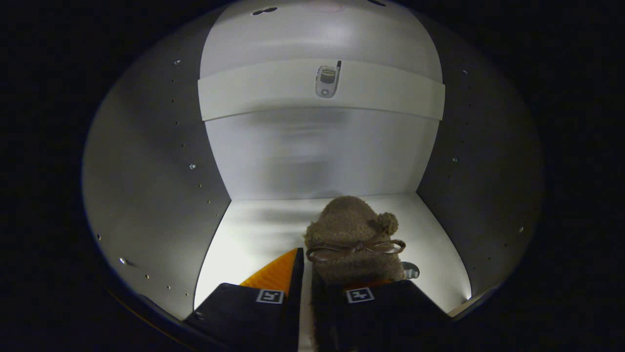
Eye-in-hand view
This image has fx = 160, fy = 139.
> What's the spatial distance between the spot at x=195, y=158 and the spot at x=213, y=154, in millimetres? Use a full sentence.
The distance of the spot at x=195, y=158 from the spot at x=213, y=154 is about 44 mm.
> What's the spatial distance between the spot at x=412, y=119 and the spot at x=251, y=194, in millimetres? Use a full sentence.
The distance of the spot at x=412, y=119 from the spot at x=251, y=194 is about 277 mm.
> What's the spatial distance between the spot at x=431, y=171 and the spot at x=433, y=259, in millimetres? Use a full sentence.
The distance of the spot at x=431, y=171 from the spot at x=433, y=259 is about 159 mm.
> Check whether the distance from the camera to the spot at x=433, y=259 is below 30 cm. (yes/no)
Yes
